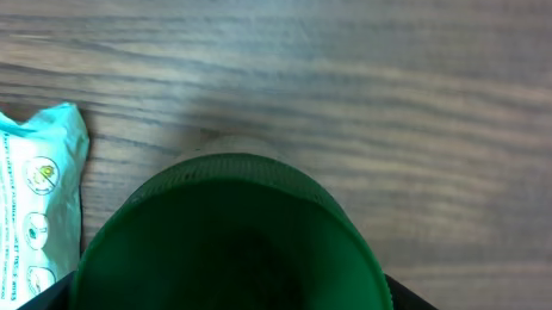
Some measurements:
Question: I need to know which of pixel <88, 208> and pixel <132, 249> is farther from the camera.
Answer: Pixel <88, 208>.

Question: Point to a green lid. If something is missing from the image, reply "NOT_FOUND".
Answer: <228, 259>

